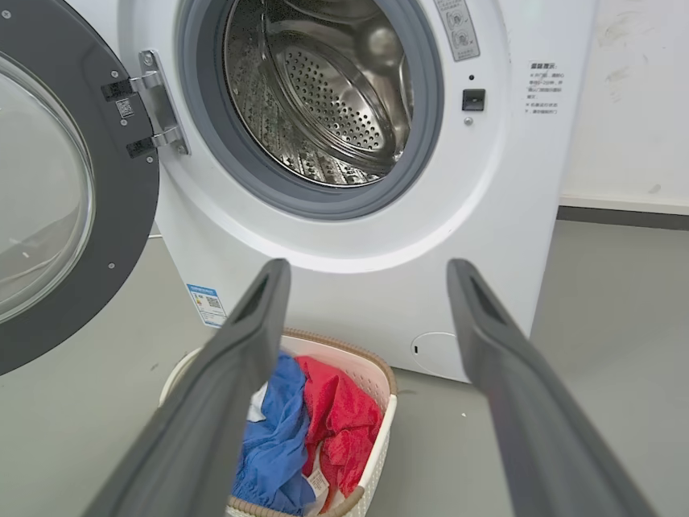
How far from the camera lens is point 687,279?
0.799 m

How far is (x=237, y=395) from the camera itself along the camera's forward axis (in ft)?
0.255

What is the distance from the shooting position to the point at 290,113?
0.861m

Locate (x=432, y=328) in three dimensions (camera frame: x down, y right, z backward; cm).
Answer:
(10.4, 13.1, -59.4)

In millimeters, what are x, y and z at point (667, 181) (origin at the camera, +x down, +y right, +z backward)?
(-179, 750, -875)

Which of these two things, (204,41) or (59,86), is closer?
(59,86)

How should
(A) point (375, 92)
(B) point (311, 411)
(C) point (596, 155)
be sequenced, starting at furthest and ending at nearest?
(C) point (596, 155), (A) point (375, 92), (B) point (311, 411)

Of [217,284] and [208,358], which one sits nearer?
[208,358]

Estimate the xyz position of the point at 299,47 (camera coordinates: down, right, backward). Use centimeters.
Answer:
(-43.0, -9.2, -80.1)

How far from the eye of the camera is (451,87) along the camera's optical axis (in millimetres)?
400

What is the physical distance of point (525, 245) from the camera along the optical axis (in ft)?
1.488

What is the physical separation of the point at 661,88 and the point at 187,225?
0.970 metres

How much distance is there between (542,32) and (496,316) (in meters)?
0.340

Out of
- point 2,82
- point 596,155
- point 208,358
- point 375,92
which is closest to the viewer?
point 208,358

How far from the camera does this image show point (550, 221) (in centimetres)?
42.7

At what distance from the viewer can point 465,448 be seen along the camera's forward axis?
1.949 feet

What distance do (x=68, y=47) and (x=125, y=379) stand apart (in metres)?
0.600

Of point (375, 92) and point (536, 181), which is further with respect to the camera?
point (375, 92)

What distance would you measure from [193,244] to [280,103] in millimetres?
376

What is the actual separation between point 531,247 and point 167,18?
50.9cm

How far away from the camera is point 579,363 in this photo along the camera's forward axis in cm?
68.3

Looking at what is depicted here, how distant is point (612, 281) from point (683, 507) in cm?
45.8

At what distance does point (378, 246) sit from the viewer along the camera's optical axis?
1.817 ft
